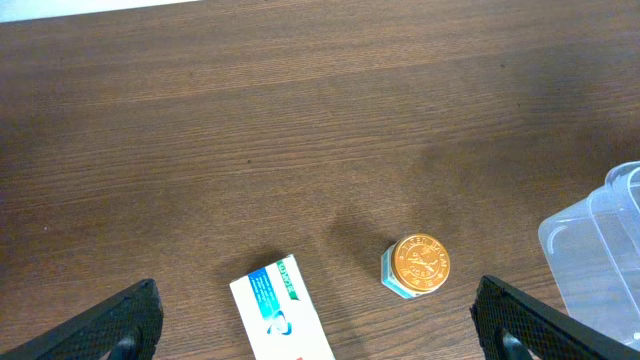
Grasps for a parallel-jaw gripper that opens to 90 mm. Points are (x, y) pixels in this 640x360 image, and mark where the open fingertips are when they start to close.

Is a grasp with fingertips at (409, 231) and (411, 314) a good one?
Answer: Yes

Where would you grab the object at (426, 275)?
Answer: [[386, 234], [434, 305]]

